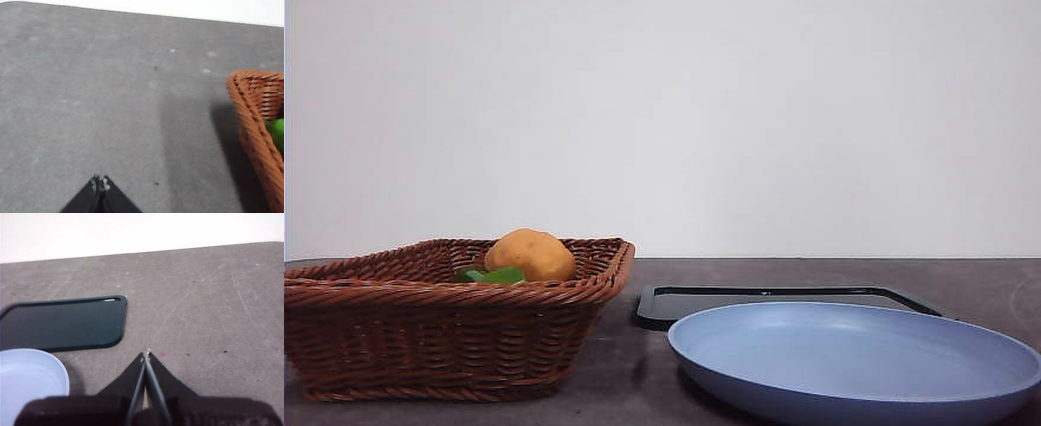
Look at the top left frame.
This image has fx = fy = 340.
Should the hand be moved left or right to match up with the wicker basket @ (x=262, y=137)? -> Right
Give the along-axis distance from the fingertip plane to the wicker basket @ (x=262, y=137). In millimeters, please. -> 139mm
